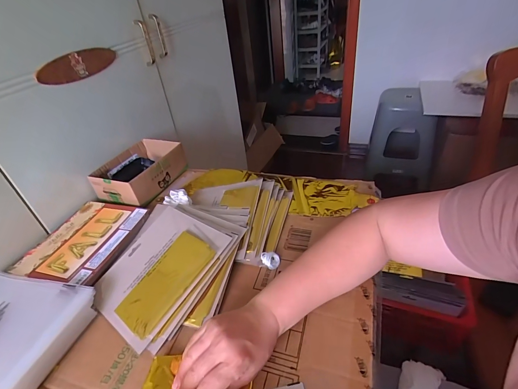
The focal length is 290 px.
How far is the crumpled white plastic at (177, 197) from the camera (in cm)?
61.0
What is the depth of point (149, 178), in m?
0.65
